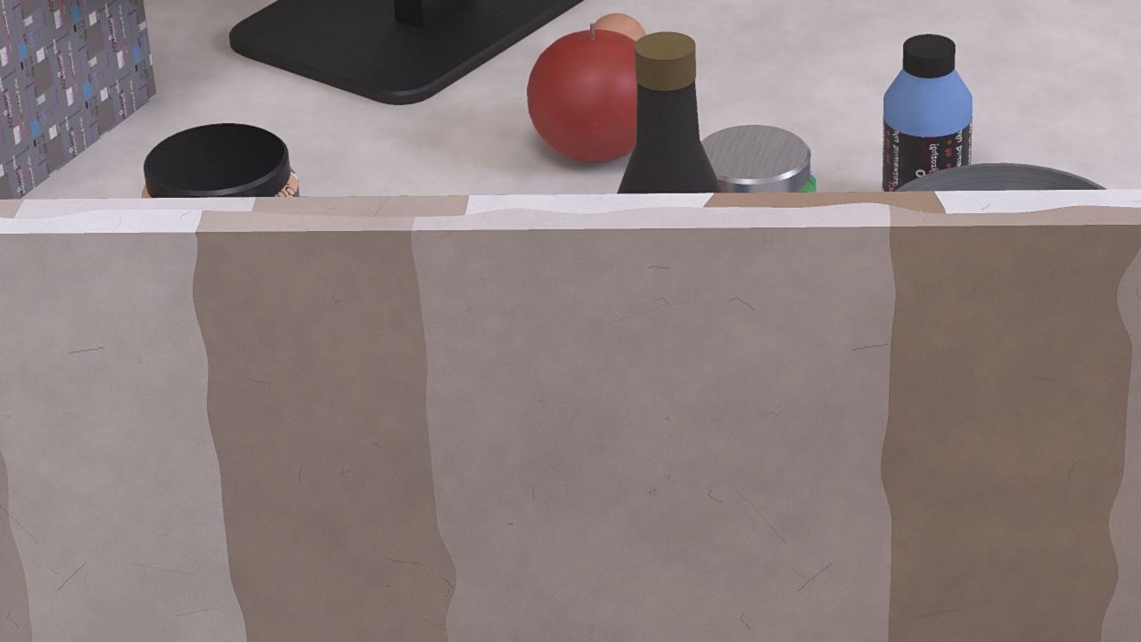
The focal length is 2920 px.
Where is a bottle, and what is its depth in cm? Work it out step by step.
Location: (925, 113)
Edges: (927, 34), (927, 173)
Span in pixels = 173 − 34 = 139 px
True span ≈ 8.0 cm
Depth = focal length × true span ÷ span in pixels = 2920 × 8.0 ÷ 139 = 168.1 cm
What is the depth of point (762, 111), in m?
1.85
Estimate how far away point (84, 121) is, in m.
1.84
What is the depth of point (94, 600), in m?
0.94
